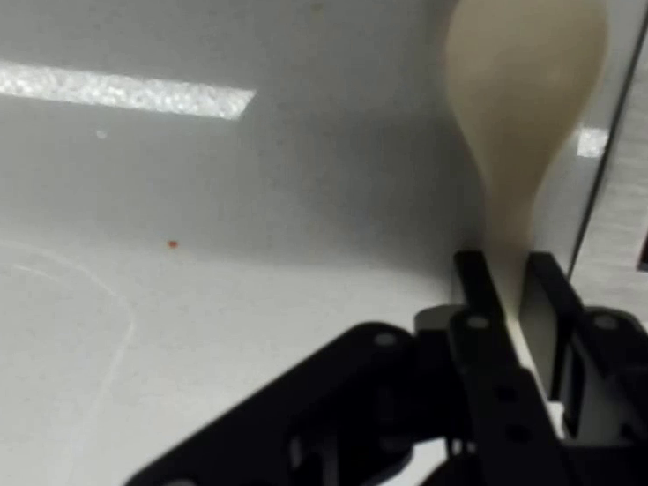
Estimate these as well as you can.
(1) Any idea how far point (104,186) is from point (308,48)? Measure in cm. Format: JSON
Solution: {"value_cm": 5.9}
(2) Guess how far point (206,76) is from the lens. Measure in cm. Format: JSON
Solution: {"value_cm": 14.6}
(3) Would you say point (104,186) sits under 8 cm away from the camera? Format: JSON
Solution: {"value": false}
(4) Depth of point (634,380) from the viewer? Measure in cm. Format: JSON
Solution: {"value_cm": 9.8}
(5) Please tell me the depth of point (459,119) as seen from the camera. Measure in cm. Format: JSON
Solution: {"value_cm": 14.2}
